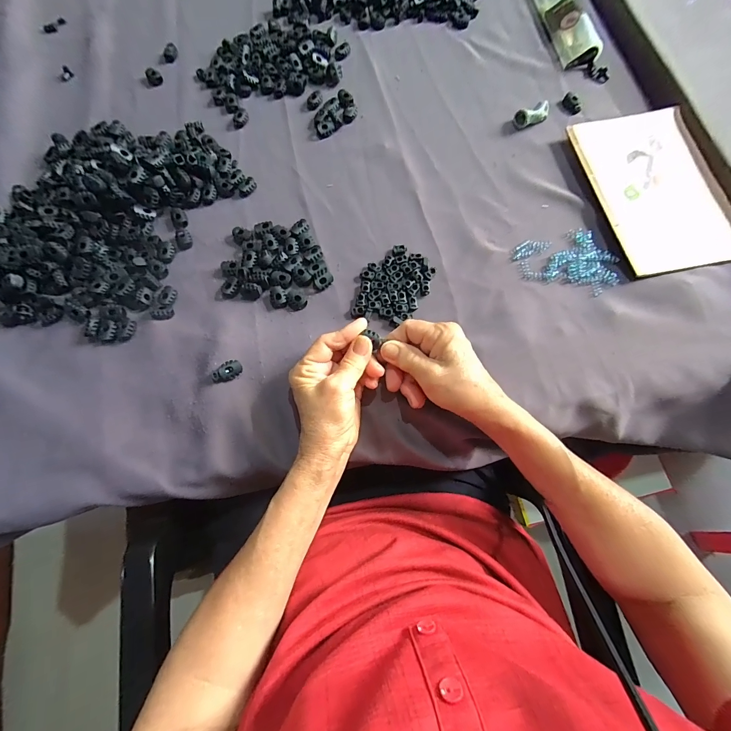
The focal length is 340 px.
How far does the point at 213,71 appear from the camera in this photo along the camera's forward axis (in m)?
0.453

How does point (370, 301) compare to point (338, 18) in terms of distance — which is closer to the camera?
point (370, 301)

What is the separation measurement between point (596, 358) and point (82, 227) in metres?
0.554

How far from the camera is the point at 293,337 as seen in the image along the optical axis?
351 millimetres

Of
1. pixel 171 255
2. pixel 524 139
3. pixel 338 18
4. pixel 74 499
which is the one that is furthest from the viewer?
pixel 338 18

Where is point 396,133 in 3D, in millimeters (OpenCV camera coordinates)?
(40, -293, 432)

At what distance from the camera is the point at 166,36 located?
0.489 m

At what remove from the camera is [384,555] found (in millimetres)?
286

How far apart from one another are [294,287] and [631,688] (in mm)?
375

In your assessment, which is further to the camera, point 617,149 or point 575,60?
point 575,60

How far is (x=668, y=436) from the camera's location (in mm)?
382

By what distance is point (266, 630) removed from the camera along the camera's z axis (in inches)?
10.02

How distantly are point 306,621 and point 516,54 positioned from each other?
2.336ft

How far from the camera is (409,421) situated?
32.6 centimetres

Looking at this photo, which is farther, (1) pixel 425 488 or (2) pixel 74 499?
(1) pixel 425 488

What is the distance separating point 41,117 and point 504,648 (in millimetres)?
752

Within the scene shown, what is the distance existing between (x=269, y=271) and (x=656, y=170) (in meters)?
0.473

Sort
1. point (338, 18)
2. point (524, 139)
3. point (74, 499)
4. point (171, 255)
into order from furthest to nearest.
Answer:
point (338, 18) > point (524, 139) > point (171, 255) > point (74, 499)

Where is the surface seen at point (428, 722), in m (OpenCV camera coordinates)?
(0.033, 0.185, 0.177)

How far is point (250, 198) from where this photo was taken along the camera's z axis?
1.333 ft

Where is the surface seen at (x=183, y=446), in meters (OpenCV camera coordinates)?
(-0.172, 0.077, 0.322)

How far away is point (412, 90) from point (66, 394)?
21.45 inches

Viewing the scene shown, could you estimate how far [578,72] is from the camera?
0.466 meters
